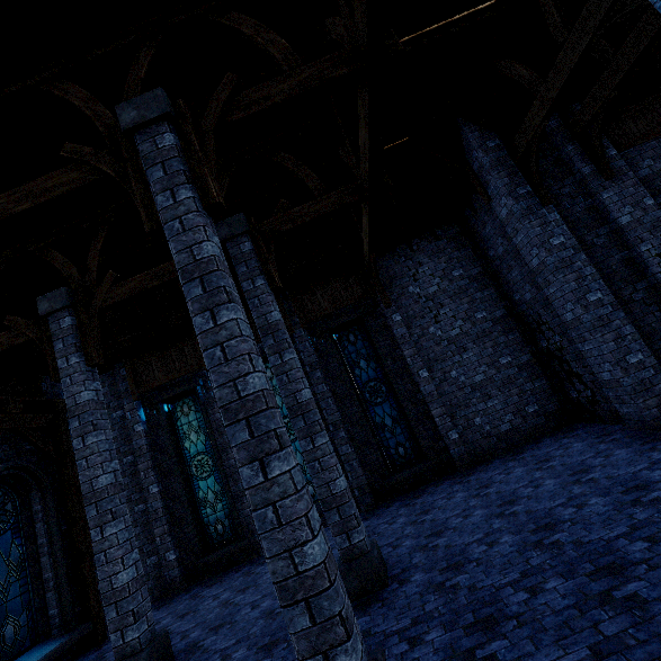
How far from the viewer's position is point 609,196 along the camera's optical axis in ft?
27.4

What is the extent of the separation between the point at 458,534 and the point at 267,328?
201 inches

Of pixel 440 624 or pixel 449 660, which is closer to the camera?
pixel 449 660

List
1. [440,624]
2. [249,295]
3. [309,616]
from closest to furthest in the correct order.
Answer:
[309,616] < [440,624] < [249,295]

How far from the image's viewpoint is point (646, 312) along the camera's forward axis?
26.3ft

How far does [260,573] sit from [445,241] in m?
11.0

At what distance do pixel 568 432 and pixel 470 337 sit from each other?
11.8 feet

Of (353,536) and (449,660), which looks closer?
(449,660)

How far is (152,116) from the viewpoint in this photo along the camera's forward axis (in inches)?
174

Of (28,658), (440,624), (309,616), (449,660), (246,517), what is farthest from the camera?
(246,517)

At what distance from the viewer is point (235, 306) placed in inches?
156

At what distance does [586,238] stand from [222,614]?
11.6 metres

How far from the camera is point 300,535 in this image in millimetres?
3299

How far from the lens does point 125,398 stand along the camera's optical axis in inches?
469

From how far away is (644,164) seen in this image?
28.6 feet

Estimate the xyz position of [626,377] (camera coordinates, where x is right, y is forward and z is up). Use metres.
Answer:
(6.15, 7.51, -0.97)

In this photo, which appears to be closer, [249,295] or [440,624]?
[440,624]

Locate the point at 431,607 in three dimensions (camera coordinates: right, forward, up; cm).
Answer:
(131, 478, -358)

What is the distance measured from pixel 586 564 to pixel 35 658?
1058cm

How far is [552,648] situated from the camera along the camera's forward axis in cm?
340

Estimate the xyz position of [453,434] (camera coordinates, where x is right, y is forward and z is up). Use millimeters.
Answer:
(3588, 10650, -3016)

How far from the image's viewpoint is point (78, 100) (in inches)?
199

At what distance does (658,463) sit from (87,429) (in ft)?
32.8
